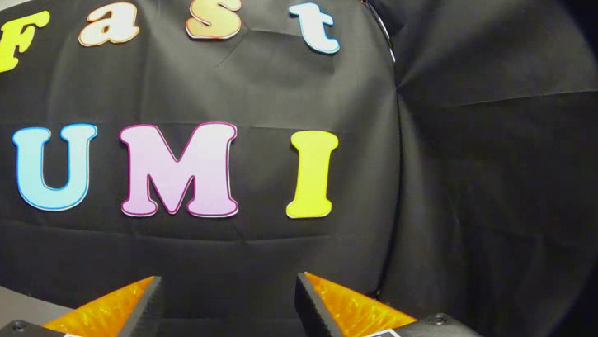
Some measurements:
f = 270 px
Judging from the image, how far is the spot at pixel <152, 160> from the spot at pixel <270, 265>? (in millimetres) around 529 millimetres
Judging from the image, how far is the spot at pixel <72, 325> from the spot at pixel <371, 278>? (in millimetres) around 1028 millimetres
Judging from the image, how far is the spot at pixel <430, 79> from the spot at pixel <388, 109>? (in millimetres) around 221 millimetres
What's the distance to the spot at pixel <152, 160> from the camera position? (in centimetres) around 71.5 centimetres
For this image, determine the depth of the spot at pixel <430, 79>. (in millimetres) around 833 millimetres
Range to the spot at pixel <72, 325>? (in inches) around 2.4 inches
